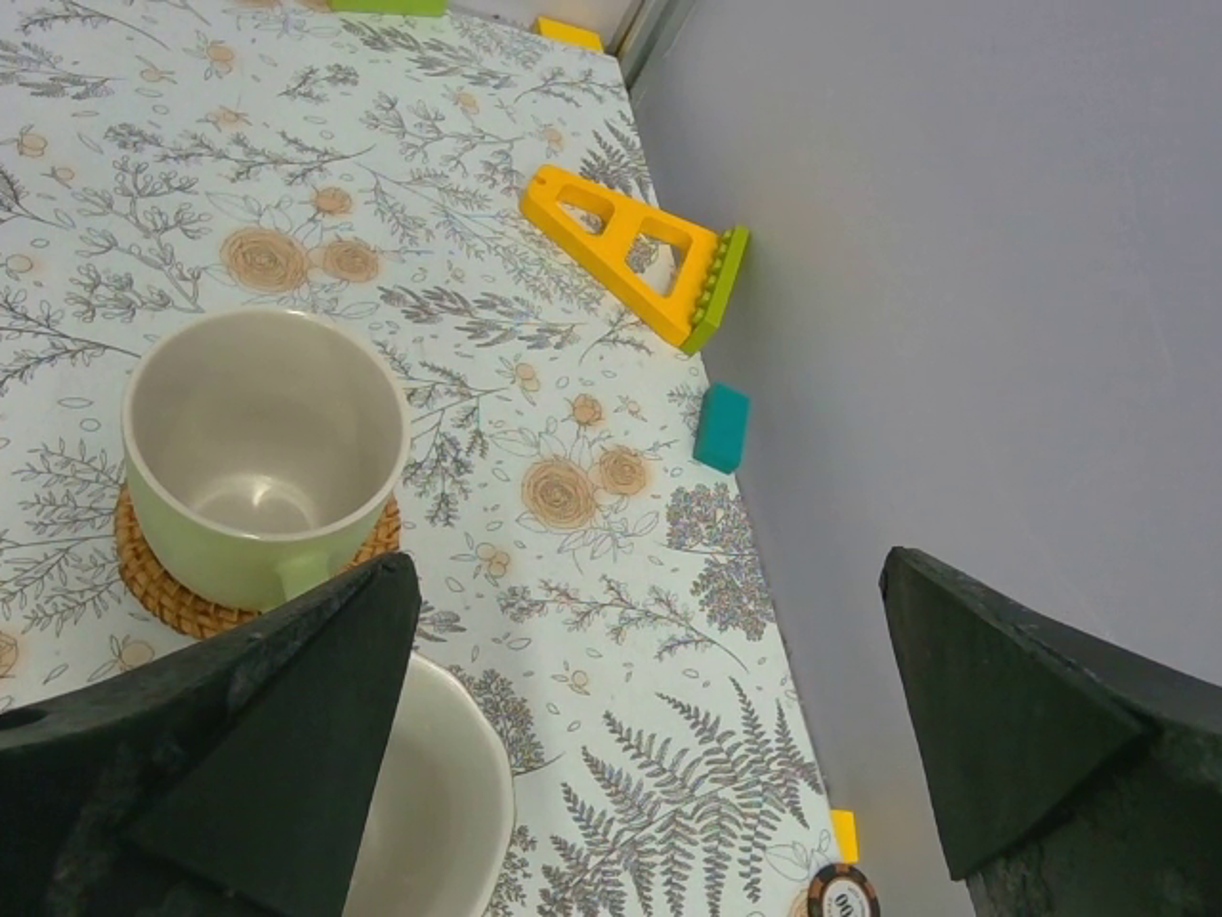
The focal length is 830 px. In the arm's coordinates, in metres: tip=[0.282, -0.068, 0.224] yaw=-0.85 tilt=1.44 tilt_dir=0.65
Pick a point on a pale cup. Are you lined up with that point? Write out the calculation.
Pale cup: at (438, 803)
Where the gripper would land if lowered vertically: (489, 705)
Gap right in the picture ≈ -0.002 m
Gap up in the picture ≈ -0.021 m
Picture right, in the arm's axes = (cos(yaw), sin(yaw)) = (cos(-0.85), sin(-0.85)) = (0.660, -0.751)
Picture up, in the arm's axes = (-sin(yaw), cos(yaw)) = (0.751, 0.660)
Move = gap right * picture right + gap up * picture up = -0.002 * (0.660, -0.751) + (-0.021) * (0.751, 0.660) = (-0.017, -0.012) m
New position = tip + move = (0.282, -0.068) + (-0.017, -0.012) = (0.265, -0.080) m
Length of the move = sqrt((-0.017)^2 + (-0.012)^2) = 0.021 m
Lined up (within 0.02 m)? 0.021 >= 0.02, so no
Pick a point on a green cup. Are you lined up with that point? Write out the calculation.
Green cup: at (266, 449)
Where the gripper would land if lowered vertically: (489, 705)
Gap right in the picture ≈ -0.076 m
Gap up in the picture ≈ 0.106 m
Picture right, in the arm's axes = (cos(yaw), sin(yaw)) = (cos(-0.85), sin(-0.85)) = (0.660, -0.751)
Picture up, in the arm's axes = (-sin(yaw), cos(yaw)) = (0.751, 0.660)
Move = gap right * picture right + gap up * picture up = -0.076 * (0.660, -0.751) + 0.106 * (0.751, 0.660) = (0.029, 0.127) m
New position = tip + move = (0.282, -0.068) + (0.029, 0.127) = (0.311, 0.059) m
Length of the move = sqrt(0.029^2 + 0.127^2) = 0.130 m
Lined up (within 0.02 m)? 0.130 >= 0.02, so no
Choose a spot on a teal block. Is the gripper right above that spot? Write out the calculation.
Teal block: at (720, 425)
Where the gripper would land if lowered vertically: (489, 705)
Gap right in the picture ≈ 0.148 m
Gap up in the picture ≈ 0.204 m
Picture right, in the arm's axes = (cos(yaw), sin(yaw)) = (cos(-0.85), sin(-0.85)) = (0.660, -0.751)
Picture up, in the arm's axes = (-sin(yaw), cos(yaw)) = (0.751, 0.660)
Move = gap right * picture right + gap up * picture up = 0.148 * (0.660, -0.751) + 0.204 * (0.751, 0.660) = (0.251, 0.023) m
New position = tip + move = (0.282, -0.068) + (0.251, 0.023) = (0.533, -0.045) m
Length of the move = sqrt(0.251^2 + 0.023^2) = 0.252 m
Lined up (within 0.02 m)? 0.252 >= 0.02, so no
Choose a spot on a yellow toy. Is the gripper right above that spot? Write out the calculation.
Yellow toy: at (638, 249)
Where the gripper would land if lowered vertically: (489, 705)
Gap right in the picture ≈ 0.099 m
Gap up in the picture ≈ 0.327 m
Picture right, in the arm's axes = (cos(yaw), sin(yaw)) = (cos(-0.85), sin(-0.85)) = (0.660, -0.751)
Picture up, in the arm's axes = (-sin(yaw), cos(yaw)) = (0.751, 0.660)
Move = gap right * picture right + gap up * picture up = 0.099 * (0.660, -0.751) + 0.327 * (0.751, 0.660) = (0.311, 0.141) m
New position = tip + move = (0.282, -0.068) + (0.311, 0.141) = (0.593, 0.073) m
Length of the move = sqrt(0.311^2 + 0.141^2) = 0.341 m
Lined up (within 0.02 m)? 0.341 >= 0.02, so no
